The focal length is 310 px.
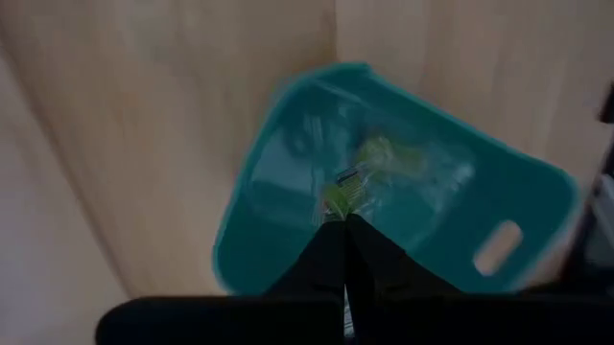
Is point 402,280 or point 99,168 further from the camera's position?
point 99,168

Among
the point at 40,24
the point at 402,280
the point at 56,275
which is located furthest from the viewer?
the point at 56,275

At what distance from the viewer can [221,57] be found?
0.141 meters

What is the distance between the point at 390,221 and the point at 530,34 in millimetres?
131

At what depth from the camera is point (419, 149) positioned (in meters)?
0.179

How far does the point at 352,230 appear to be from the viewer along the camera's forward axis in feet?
0.292

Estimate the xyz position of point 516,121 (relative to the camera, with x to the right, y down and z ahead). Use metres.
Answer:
(0.130, -0.034, 0.193)

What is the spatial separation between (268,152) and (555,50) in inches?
6.89

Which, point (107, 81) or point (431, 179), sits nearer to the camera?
point (107, 81)

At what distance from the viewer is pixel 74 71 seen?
130 millimetres

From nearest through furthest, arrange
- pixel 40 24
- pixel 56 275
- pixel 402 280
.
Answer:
pixel 402 280, pixel 40 24, pixel 56 275

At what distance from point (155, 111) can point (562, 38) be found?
223mm

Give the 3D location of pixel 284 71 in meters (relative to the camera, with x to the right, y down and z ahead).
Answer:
(-0.012, -0.050, 0.149)

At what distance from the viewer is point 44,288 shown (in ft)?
0.566

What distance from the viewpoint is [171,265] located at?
18.4 cm

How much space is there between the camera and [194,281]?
19.3 cm

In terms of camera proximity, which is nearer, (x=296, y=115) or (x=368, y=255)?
(x=368, y=255)

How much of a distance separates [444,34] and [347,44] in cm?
5.2

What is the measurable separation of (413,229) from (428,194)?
2.6 centimetres

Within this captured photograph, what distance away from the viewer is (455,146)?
18.4cm

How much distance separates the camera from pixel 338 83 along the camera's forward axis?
155 millimetres

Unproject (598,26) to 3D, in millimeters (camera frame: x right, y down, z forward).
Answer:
(164, -85, 175)

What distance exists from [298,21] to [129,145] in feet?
0.324
